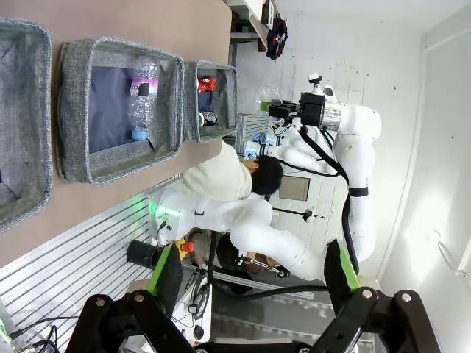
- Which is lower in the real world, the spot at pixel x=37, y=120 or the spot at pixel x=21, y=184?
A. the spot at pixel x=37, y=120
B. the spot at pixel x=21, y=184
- B
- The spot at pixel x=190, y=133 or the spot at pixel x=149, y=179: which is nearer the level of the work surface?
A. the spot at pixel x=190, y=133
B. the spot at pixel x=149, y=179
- B
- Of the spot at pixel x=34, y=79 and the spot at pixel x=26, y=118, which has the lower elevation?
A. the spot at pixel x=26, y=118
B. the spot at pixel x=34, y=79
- A
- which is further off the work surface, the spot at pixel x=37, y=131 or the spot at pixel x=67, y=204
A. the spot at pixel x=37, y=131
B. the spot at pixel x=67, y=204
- A
